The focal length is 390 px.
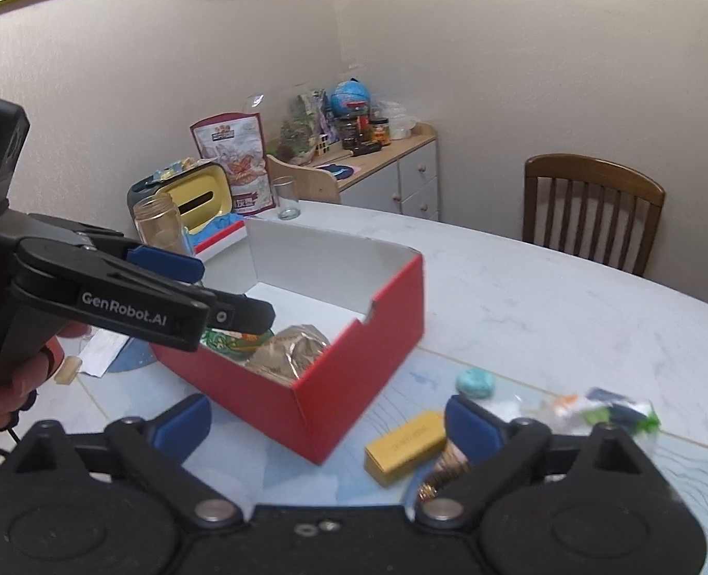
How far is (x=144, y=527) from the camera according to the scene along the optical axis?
44 mm

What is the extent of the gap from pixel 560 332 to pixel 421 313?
0.180m

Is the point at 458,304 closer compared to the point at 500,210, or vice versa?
the point at 458,304

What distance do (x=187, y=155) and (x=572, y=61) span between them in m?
1.111

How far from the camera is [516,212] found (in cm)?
123.3

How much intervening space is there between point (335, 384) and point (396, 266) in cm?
17.2

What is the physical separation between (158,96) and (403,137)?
76.8 cm

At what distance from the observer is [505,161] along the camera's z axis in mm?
1160

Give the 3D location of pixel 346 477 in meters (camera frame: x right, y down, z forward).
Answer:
(-0.005, 0.165, 0.306)

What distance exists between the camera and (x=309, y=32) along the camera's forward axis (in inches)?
42.59

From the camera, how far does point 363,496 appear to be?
0.288m

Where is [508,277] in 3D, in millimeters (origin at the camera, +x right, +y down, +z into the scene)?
(225, -16, 531)

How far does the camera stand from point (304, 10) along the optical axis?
3.395 ft

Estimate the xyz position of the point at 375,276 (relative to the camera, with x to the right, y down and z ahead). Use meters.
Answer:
(0.025, -0.013, 0.455)

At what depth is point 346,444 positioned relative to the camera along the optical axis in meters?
0.336

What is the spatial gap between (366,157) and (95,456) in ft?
3.450

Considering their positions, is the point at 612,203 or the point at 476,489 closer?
the point at 476,489

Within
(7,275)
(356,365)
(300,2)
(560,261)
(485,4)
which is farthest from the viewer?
(300,2)

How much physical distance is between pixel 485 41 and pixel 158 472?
1.291 metres

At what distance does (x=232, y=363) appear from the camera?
0.298m

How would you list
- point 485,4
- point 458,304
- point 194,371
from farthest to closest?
point 485,4 > point 458,304 > point 194,371

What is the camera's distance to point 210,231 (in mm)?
708

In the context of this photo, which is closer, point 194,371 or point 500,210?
point 194,371
